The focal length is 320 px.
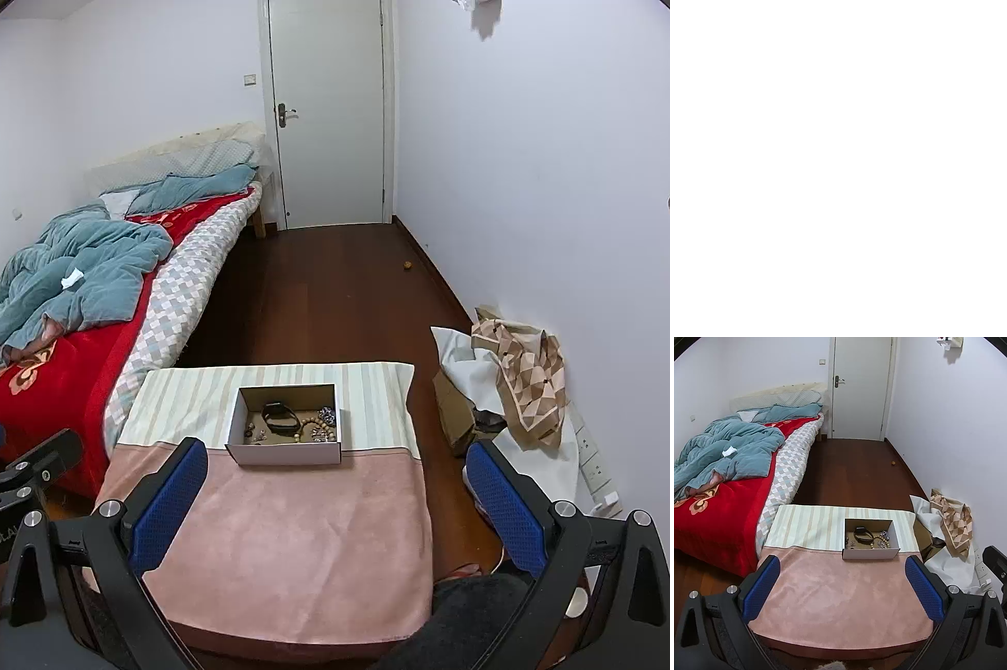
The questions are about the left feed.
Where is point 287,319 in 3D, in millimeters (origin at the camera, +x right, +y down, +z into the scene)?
(-235, -75, 1547)

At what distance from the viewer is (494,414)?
0.83 m

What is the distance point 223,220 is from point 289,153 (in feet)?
3.49

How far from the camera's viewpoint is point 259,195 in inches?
73.62

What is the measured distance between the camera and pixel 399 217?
7.773ft

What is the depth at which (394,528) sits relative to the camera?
406 millimetres

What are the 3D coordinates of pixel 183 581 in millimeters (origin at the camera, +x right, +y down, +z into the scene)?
(-229, 364, 327)

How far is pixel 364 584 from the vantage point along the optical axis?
339mm

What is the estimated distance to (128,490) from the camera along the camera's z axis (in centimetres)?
43.3

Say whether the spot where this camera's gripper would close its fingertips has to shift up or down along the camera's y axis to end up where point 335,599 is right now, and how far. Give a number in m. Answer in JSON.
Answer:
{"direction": "down", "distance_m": 0.316}

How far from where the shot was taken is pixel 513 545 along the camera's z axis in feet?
0.22

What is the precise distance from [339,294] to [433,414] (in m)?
0.86

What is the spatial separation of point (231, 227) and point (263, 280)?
48.5cm

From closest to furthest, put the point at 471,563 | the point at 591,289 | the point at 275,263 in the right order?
1. the point at 591,289
2. the point at 471,563
3. the point at 275,263

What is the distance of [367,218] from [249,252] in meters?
1.00

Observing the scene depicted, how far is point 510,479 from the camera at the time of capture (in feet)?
0.26

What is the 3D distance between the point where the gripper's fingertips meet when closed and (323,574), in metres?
0.37

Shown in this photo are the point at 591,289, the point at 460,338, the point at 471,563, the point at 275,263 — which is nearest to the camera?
the point at 591,289

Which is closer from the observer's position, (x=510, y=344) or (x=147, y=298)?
(x=147, y=298)

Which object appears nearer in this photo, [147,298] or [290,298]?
[147,298]

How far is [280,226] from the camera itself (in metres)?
2.47

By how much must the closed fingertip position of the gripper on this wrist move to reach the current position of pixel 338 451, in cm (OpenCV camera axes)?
(0.4, 13.6, 34.2)

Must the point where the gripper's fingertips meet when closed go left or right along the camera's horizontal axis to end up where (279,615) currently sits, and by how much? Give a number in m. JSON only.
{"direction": "left", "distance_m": 0.079}

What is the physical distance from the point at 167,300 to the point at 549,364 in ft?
3.81

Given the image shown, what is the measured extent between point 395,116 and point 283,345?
1875 mm

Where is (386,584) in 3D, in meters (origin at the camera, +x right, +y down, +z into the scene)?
(0.072, 0.345, 0.337)

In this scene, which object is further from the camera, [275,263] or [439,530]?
[275,263]
